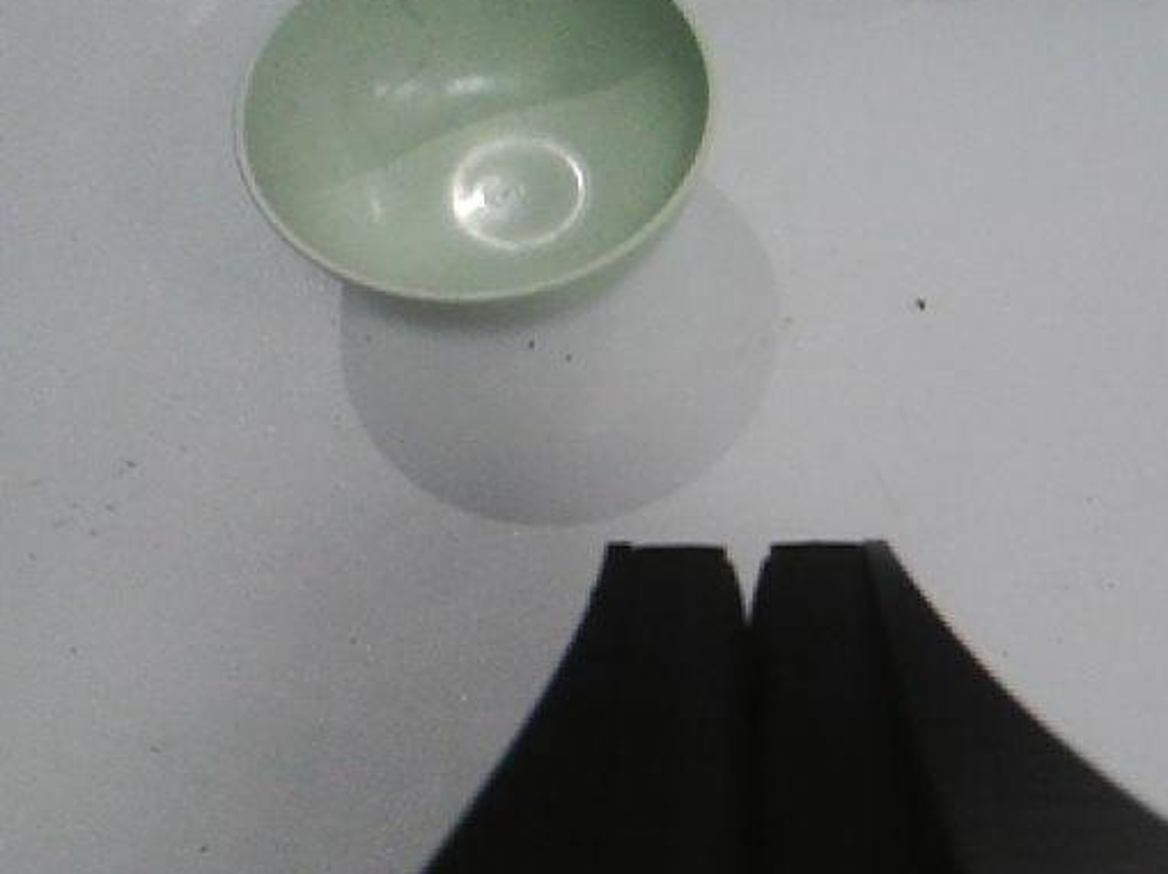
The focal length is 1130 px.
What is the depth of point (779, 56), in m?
0.417
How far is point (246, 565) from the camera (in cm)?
32.4
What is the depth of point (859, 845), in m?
0.077
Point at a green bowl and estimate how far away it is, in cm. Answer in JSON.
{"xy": [476, 111], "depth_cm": 40.1}
